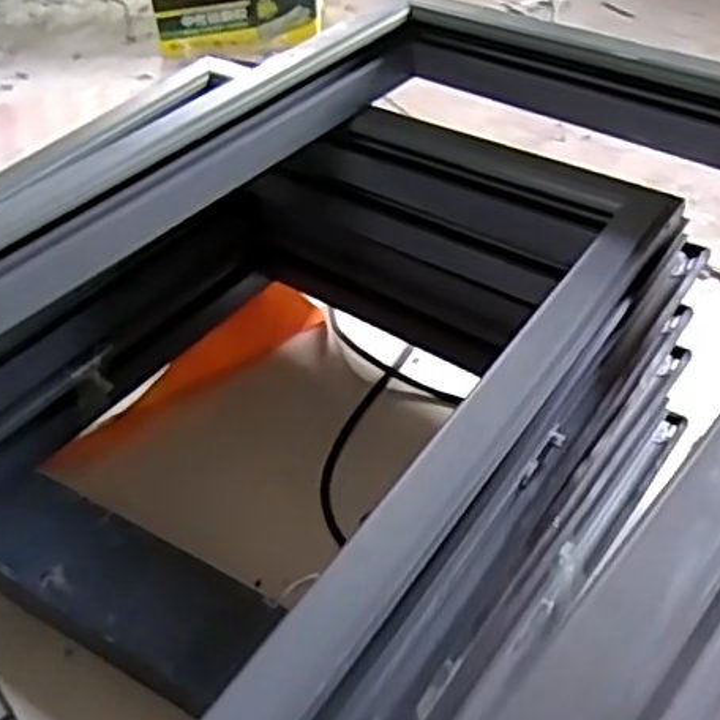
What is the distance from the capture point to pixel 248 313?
1.106 m

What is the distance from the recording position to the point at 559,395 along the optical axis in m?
0.607

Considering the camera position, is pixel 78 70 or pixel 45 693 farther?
pixel 78 70

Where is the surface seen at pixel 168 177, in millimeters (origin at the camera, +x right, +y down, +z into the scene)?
(-150, -143, 702)

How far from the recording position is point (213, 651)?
0.784 metres

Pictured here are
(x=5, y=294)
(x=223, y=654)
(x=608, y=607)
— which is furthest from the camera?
(x=223, y=654)

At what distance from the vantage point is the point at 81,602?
80.4 cm

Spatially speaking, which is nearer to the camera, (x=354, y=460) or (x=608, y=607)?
(x=608, y=607)

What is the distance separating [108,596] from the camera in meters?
0.809

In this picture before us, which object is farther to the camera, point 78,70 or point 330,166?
point 78,70

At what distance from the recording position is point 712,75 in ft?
2.176

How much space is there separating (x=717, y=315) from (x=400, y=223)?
47.7 cm

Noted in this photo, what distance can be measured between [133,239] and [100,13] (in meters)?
1.484

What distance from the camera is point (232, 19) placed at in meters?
1.700

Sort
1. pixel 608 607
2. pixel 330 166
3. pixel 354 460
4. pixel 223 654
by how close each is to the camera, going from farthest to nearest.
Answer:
pixel 354 460 → pixel 330 166 → pixel 223 654 → pixel 608 607

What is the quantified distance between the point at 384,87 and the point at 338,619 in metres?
0.552

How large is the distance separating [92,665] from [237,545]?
0.547 ft

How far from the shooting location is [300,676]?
1.474ft

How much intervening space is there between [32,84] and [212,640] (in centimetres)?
129.9

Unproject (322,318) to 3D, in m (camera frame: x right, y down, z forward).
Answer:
(-0.046, -0.053, 1.127)

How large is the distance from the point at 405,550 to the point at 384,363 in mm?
592

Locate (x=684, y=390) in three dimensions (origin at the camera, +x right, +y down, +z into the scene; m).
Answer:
(0.387, 0.037, 1.056)

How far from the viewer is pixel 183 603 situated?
0.807 m
